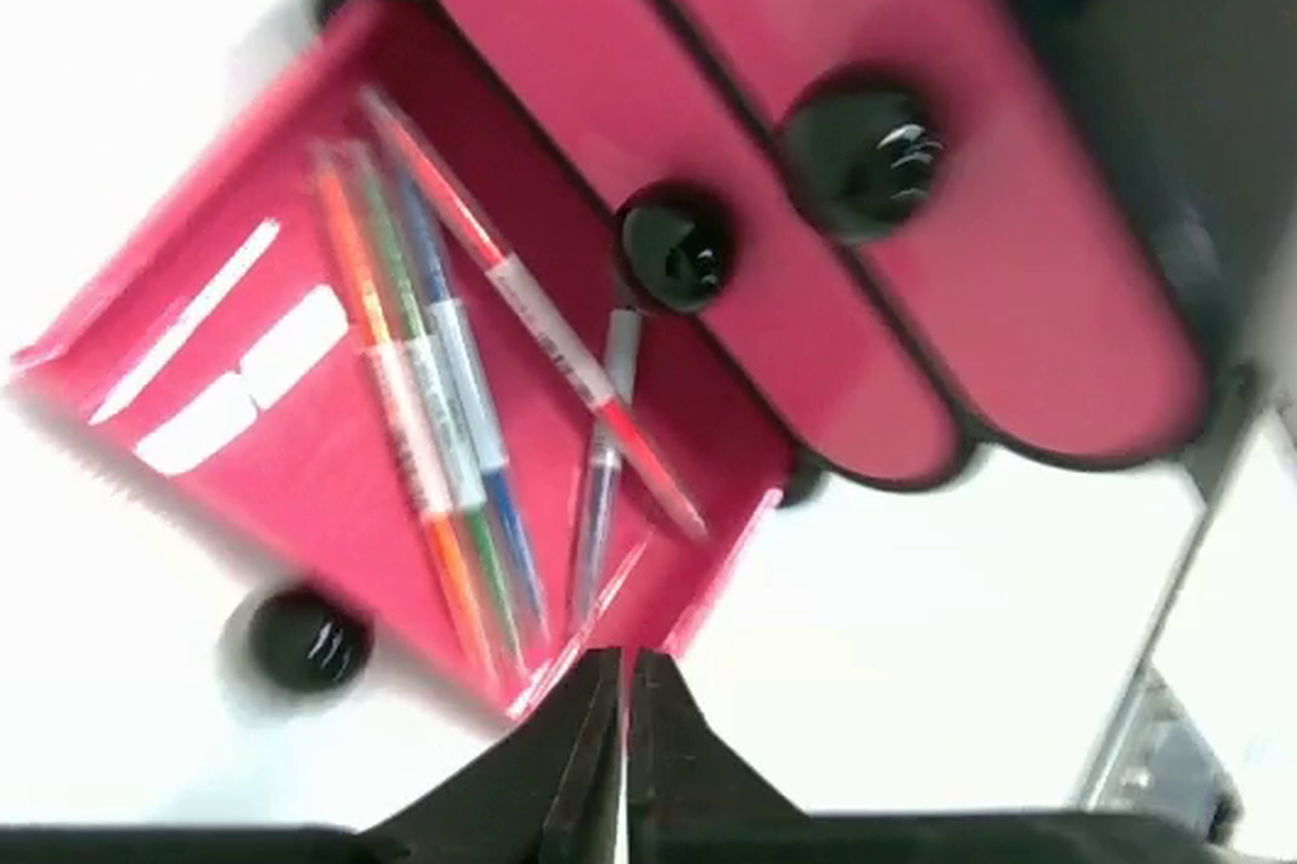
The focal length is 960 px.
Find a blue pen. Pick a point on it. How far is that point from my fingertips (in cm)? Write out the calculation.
Where the fingertips would meet: at (621, 671), depth ~ 14.9 cm
Blue pen: at (446, 307), depth ~ 26.6 cm
Ahead = object depth - fingertip depth = 26.6 - 14.9 = 11.7 cm
Right of the fingertips ~ -5.4 cm
Down from the fingertips ~ -8.6 cm
Straight-line distance = sqrt(ahead**2 + right**2 + down**2) = sqrt(11.7**2 + (-5.4)**2 + (-8.6)**2) = 15.5 cm
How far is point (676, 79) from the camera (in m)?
0.20
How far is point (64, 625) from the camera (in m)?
0.23
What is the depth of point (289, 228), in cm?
25.4
